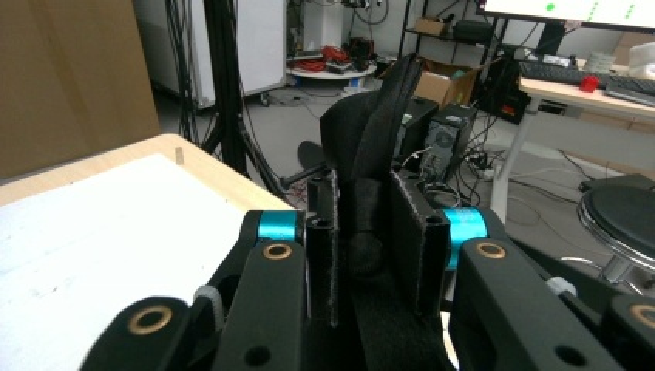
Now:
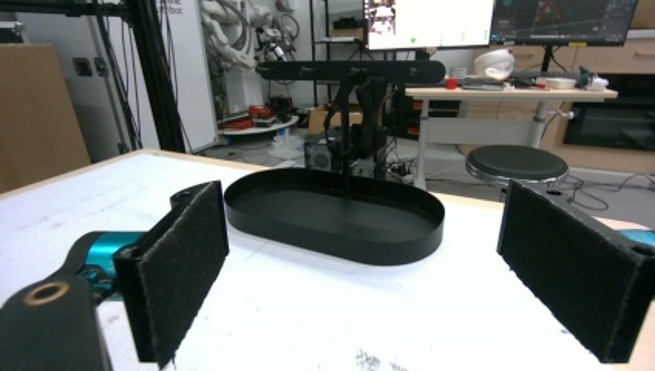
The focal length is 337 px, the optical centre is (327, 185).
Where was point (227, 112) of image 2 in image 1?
[301, 48]
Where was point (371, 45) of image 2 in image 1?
[488, 5]
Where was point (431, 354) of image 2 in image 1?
out of view
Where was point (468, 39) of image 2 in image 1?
[634, 17]
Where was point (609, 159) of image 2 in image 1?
out of view
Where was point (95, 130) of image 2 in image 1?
[161, 53]
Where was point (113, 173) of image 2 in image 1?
[108, 192]
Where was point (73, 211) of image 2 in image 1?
[20, 276]
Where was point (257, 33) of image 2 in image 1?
out of view
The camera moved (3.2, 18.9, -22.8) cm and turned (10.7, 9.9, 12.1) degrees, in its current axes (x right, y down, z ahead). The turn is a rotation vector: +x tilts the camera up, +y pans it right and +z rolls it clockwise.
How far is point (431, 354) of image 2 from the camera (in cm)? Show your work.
Match in image 1: out of view, so can't triangulate
Depth by eye ≈ 25.3 cm
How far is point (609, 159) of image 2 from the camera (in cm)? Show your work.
Match in image 1: out of view, so can't triangulate
Depth by eye ≈ 223.6 cm
